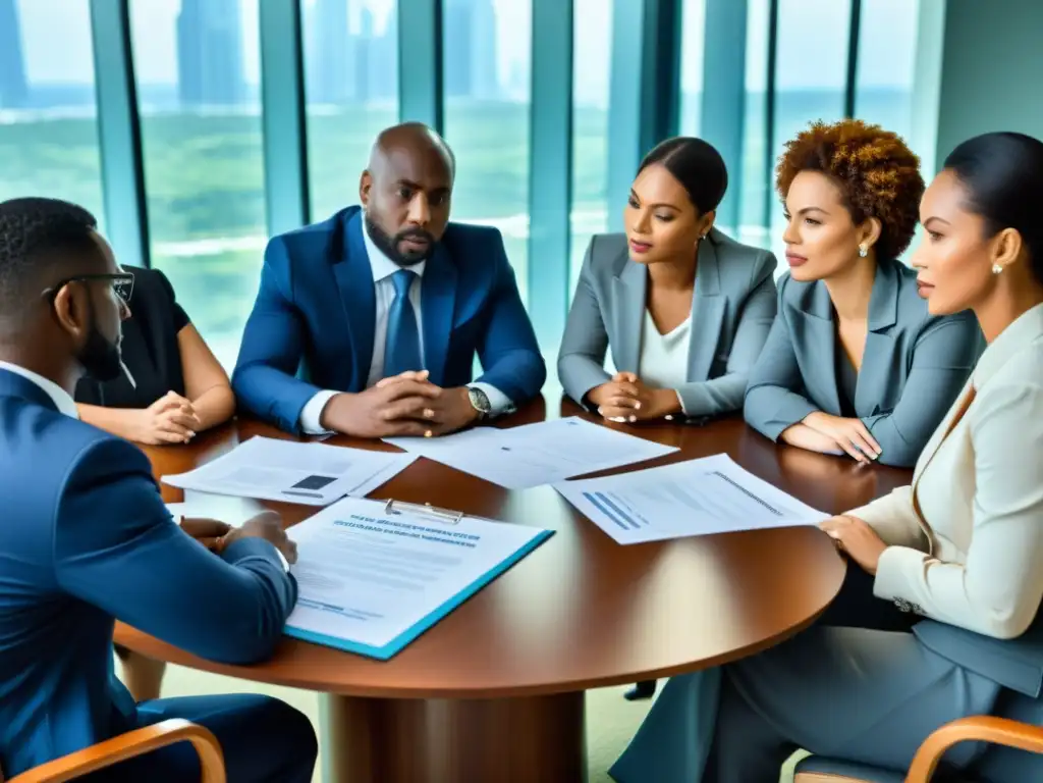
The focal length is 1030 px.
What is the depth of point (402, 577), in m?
1.439
